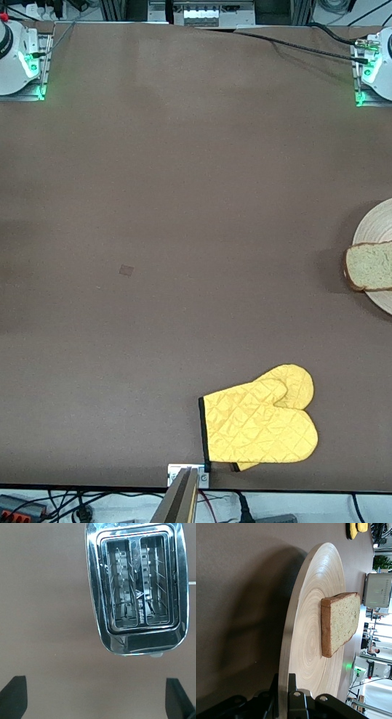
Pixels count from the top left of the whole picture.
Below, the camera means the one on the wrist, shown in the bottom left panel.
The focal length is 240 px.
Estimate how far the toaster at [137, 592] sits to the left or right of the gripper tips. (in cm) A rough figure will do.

5 centimetres right

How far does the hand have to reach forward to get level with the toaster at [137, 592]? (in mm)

215 millimetres

